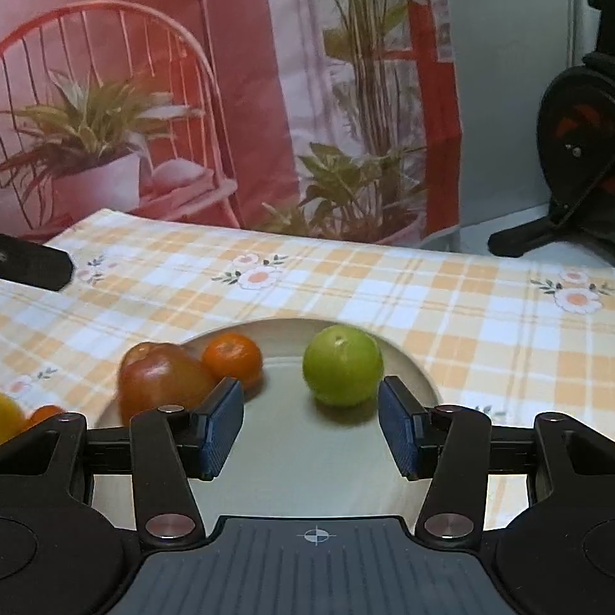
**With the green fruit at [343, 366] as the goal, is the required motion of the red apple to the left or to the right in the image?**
Right

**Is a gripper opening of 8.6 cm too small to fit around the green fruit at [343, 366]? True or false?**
False

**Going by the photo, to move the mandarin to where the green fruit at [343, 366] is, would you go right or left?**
Right

